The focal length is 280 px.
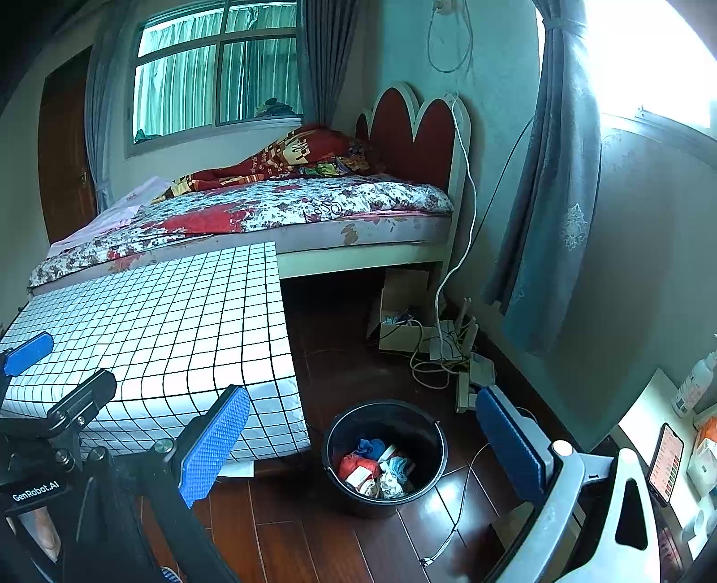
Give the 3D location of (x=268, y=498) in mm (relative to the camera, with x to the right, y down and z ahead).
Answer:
(-236, 485, 555)

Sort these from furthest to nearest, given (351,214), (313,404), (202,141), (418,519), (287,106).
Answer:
1. (287,106)
2. (202,141)
3. (351,214)
4. (313,404)
5. (418,519)

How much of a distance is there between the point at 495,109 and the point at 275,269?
0.913m

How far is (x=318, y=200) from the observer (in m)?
0.882

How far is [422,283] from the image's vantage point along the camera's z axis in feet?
3.845

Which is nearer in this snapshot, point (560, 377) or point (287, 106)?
point (560, 377)

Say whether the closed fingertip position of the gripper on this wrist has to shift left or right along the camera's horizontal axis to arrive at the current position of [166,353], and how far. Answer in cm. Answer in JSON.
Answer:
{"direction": "left", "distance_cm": 33.1}

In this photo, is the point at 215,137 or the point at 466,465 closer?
the point at 466,465

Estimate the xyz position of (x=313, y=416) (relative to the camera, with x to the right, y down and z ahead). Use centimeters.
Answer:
(-14.6, 33.0, 78.8)

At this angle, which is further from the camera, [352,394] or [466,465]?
[352,394]

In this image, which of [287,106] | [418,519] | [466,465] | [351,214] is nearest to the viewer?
[418,519]

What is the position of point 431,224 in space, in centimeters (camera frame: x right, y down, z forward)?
(27.4, -32.6, 100.6)

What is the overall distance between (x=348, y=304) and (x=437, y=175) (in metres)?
0.714

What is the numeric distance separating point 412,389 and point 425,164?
0.966m

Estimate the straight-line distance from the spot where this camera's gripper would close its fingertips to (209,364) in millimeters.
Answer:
333

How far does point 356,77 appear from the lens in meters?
1.659

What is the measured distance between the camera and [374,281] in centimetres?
132.8

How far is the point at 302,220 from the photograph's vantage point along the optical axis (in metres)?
0.844

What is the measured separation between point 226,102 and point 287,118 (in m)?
0.572

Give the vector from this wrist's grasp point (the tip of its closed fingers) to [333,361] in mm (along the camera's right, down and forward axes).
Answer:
(-102, 157, 863)

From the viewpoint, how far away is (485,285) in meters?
0.744

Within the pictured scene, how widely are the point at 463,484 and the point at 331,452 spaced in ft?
1.317

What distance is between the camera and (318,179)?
1362mm

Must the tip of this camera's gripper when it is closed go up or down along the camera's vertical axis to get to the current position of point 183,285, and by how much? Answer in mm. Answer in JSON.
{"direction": "up", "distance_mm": 93}

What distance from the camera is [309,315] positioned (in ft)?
4.001

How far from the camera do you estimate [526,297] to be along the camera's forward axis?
1.930 ft

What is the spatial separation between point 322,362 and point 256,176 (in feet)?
3.872
